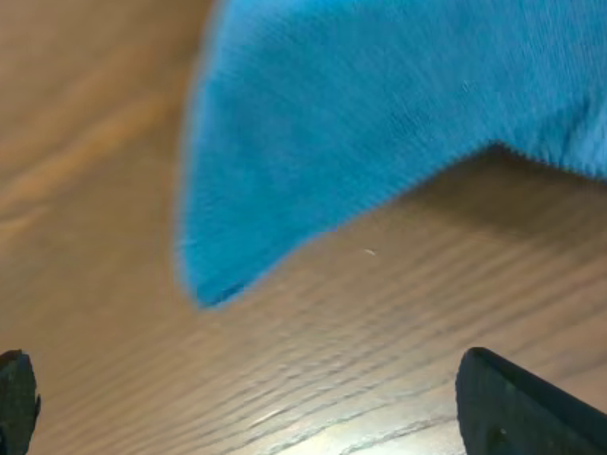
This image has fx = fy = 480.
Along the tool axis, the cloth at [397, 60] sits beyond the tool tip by 6.8 centimetres.
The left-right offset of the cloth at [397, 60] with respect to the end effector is 4.4 centimetres to the right.
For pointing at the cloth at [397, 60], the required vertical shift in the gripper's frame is up.
